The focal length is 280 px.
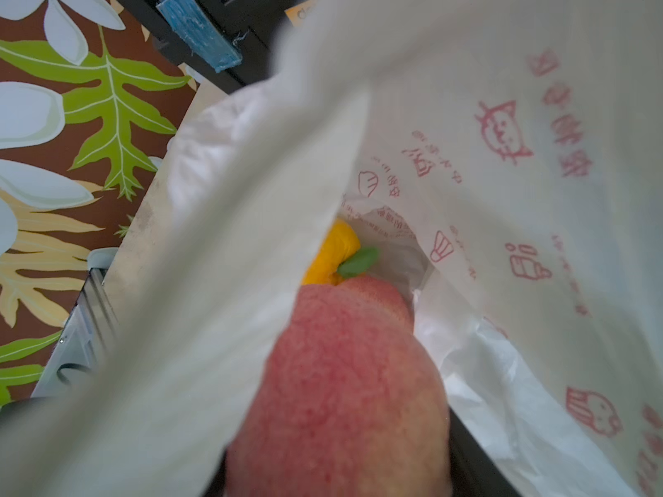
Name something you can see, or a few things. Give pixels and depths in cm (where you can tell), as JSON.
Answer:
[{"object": "green leaf", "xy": [359, 263], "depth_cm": 19.7}, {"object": "bag", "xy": [542, 194]}, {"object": "red-pink peach", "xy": [344, 379]}]

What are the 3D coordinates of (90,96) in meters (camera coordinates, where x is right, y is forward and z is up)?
(-0.367, 0.429, 0.216)

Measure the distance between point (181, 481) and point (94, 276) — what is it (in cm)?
62.8

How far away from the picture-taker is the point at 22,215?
0.436 m

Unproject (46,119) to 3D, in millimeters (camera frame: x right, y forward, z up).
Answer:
(-411, 407, 174)

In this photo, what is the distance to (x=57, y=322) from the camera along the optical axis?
0.539m

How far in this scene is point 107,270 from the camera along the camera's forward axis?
556mm

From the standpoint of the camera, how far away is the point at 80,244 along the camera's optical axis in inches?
20.01

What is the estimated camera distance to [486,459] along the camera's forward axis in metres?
0.066

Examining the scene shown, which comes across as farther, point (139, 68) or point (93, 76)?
point (139, 68)

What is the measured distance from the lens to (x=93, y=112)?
17.32 inches

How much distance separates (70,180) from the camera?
45.6 centimetres

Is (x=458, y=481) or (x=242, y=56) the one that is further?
(x=242, y=56)

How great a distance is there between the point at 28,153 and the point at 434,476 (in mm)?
605

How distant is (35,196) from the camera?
436 mm

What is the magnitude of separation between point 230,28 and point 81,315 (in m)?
0.544

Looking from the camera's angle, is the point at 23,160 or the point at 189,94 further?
the point at 189,94

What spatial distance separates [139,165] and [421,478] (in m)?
0.620
